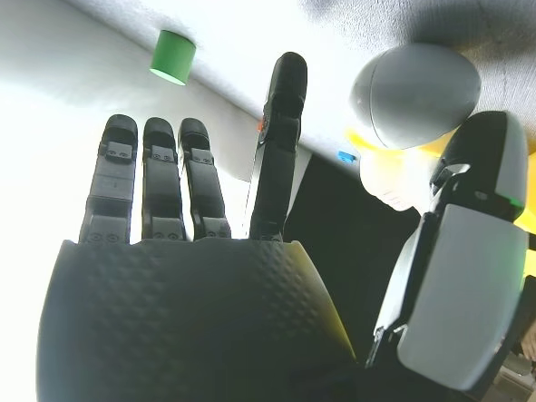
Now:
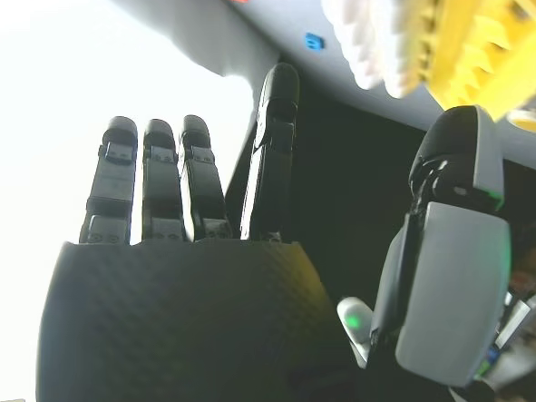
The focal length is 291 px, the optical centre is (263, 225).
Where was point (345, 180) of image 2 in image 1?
[378, 265]
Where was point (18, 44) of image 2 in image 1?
[79, 200]
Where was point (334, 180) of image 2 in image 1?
[366, 265]
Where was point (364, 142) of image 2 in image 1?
[396, 227]
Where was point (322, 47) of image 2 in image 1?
[355, 160]
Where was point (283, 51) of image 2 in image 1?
[316, 153]
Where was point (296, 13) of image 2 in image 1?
[331, 141]
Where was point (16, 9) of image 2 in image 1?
[80, 174]
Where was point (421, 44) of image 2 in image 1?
hidden
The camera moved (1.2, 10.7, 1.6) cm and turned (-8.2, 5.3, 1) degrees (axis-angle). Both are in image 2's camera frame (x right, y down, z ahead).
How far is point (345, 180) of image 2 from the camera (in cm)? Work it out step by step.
In image 1: (378, 265)
Lens distortion: small
Corrected for the turn = (378, 265) rotated by (8.2, -5.3, -1) degrees = (347, 221)
Disparity in y = 221 - 180 = 41 px
Pixels from centre = 221 - 225 = -4 px
Depth = (focal length * move down - pixels from centre * move ahead) / disparity = (291 * 10.7 - (-4) * 1.6) / 41 = (3113.7 - (-6.4)) / 41 = 3120.1 / 41 = 76.1 cm
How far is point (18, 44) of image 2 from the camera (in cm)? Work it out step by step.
In image 1: (79, 200)
Lens distortion: too large to triangulate
Depth by eye ~ 25.3 cm
